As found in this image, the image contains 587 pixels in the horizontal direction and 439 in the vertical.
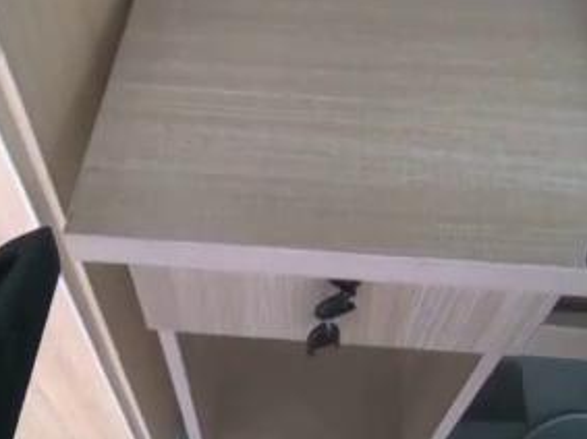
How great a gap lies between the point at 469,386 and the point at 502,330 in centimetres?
14.0

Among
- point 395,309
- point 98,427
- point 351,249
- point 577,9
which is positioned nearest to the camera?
point 351,249

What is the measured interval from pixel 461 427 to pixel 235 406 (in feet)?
1.140

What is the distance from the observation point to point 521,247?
1.271 feet

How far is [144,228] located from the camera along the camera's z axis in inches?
15.04

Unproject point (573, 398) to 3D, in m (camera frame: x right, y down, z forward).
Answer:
(0.417, 0.271, 1.040)

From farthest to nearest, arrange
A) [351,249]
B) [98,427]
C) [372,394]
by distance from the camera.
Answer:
[372,394] > [98,427] > [351,249]

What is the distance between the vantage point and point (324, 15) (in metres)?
0.505

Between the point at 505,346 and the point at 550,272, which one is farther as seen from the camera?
the point at 505,346

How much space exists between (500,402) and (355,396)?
0.257m

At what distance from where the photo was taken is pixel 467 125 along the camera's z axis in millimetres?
445

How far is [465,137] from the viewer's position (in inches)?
17.26

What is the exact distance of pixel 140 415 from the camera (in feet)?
2.419

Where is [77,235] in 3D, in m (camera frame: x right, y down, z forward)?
(-0.122, 0.009, 0.379)

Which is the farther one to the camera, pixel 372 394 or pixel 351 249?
pixel 372 394

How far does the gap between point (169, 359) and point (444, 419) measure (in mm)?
277

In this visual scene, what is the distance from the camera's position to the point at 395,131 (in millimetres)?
438

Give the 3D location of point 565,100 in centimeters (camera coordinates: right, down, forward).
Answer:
(17.4, -7.6, 46.5)

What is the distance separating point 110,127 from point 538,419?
833 mm

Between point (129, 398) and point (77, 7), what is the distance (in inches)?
16.25

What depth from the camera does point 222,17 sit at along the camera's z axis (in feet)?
1.633

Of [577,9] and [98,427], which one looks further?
[98,427]

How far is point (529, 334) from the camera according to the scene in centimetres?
47.2
